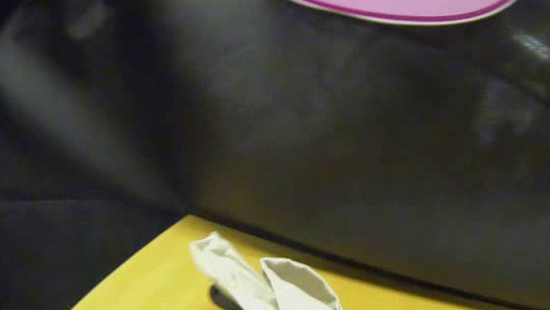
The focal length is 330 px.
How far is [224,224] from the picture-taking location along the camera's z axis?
43.6cm

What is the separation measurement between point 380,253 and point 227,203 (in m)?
0.204

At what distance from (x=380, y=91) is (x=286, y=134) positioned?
10.8 centimetres

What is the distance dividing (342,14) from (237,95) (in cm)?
14.1

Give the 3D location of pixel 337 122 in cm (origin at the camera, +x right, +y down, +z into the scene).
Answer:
(6.1, -3.8, 32.5)

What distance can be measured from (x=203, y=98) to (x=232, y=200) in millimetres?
143

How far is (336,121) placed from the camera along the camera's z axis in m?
0.325

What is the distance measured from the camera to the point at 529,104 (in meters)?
0.248

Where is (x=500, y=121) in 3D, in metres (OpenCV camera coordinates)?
(0.214, -0.051, 0.264)

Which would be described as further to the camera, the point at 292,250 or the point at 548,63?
the point at 292,250

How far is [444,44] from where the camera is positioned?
26.4 cm

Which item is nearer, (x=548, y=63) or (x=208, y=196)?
(x=548, y=63)

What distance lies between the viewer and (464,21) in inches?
9.84

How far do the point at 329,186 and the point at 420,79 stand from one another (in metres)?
0.160

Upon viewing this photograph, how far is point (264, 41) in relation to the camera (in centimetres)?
32.6

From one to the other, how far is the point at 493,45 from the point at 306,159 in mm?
233

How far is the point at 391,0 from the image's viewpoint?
0.268m

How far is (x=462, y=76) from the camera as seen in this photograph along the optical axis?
0.267 meters

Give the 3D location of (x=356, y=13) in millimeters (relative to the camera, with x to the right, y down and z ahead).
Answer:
(61, -159, 284)

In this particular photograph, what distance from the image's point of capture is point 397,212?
0.329 metres
